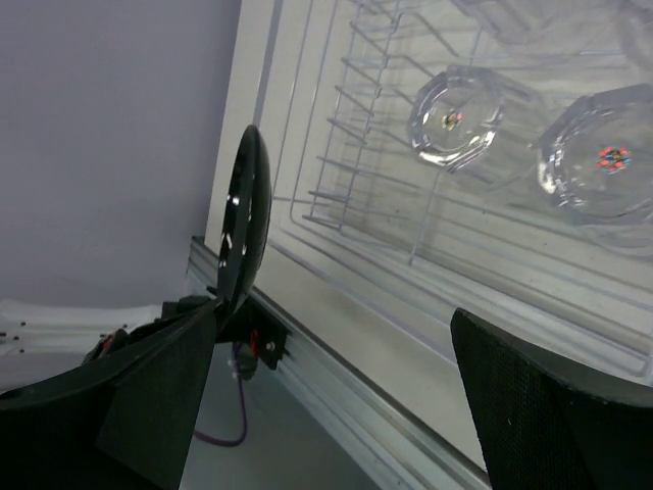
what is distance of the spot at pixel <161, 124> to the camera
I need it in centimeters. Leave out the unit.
73.7
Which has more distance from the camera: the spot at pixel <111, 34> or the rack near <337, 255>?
spot at pixel <111, 34>
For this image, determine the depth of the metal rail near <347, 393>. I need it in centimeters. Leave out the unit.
47.0
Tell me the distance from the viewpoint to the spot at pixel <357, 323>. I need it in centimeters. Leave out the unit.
46.6
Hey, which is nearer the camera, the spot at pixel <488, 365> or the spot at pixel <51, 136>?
spot at pixel <488, 365>
